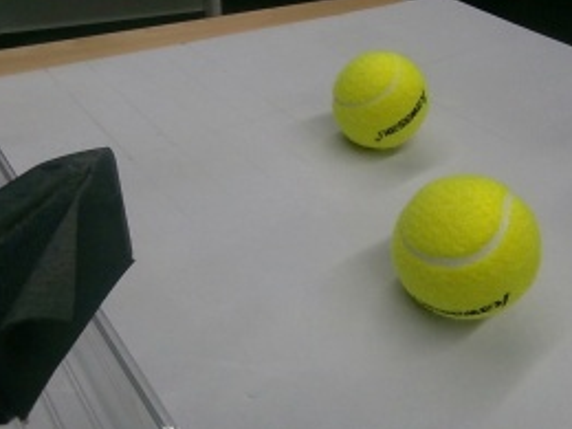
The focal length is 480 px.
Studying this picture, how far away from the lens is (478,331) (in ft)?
0.727

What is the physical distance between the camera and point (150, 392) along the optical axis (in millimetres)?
195

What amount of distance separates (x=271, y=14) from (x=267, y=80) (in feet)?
0.690

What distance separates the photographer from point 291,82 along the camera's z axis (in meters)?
0.412

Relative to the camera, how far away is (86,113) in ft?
1.158

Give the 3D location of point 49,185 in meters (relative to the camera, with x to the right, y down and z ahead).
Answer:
(-0.034, -0.004, 0.074)

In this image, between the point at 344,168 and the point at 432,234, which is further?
the point at 344,168

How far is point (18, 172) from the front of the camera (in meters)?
0.298

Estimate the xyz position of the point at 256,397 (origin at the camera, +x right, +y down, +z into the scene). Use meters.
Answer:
(-0.011, 0.072, 0.195)

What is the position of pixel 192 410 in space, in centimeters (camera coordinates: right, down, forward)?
(-3.5, 7.5, 19.0)

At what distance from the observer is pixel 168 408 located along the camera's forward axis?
191 millimetres

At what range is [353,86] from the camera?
0.300 m

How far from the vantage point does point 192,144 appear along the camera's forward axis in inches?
13.06

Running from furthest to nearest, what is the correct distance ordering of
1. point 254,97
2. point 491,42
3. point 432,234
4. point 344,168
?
1. point 491,42
2. point 254,97
3. point 344,168
4. point 432,234

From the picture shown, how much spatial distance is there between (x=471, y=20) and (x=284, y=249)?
0.502 meters

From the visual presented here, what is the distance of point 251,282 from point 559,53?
49.9 cm

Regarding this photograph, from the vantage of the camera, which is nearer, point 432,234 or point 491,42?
point 432,234

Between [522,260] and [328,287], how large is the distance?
0.092 m

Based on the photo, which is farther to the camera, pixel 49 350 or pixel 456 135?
pixel 456 135

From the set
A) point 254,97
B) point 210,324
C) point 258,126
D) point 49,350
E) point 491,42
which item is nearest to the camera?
point 49,350

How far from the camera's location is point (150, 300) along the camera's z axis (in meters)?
0.229

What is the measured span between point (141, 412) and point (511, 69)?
0.468 m

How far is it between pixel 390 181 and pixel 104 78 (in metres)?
0.248
